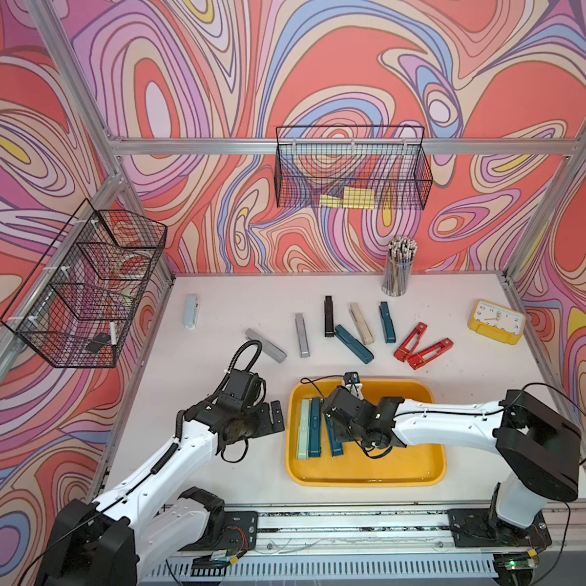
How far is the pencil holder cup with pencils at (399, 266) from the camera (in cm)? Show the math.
True span: about 20.1 cm
Edges: (394, 296), (404, 235)
Span in the image = sqrt((404 - 394)^2 + (296 - 235)^2) = 62 px
Focal length: about 360 px
Depth = focal length * true span / span in the image = 360 * 20.1 / 62 = 116.7 cm
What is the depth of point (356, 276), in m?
1.270
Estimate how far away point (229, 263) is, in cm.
123.8
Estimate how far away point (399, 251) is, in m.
1.039
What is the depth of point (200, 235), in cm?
114.6
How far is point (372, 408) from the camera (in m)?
0.682
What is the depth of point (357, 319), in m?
1.079
